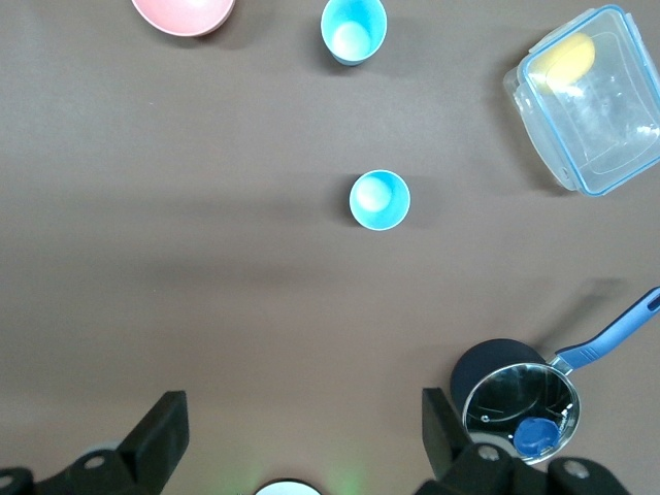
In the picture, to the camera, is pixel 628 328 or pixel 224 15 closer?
pixel 224 15

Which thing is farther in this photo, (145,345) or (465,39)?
(145,345)

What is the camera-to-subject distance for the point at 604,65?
1.605 feet

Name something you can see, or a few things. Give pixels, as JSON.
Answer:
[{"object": "pink bowl", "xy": [185, 12]}]

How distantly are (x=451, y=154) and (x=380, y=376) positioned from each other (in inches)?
14.39

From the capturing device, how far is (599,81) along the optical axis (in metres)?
0.494

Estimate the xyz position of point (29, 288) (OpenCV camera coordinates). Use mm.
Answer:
(-477, 62, 622)

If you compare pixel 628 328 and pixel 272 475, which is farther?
pixel 272 475

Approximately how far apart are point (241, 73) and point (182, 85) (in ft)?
0.280

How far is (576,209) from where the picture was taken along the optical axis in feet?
1.913

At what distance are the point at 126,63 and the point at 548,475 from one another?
640 mm

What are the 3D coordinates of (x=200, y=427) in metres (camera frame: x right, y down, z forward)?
(-0.225, 0.305, 0.677)

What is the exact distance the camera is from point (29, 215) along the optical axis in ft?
1.950

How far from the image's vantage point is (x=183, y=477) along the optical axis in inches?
27.64

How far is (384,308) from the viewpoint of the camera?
2.044 feet

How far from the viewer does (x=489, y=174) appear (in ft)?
1.884

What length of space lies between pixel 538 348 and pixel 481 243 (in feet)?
0.664

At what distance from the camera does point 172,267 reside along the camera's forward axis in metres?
0.612
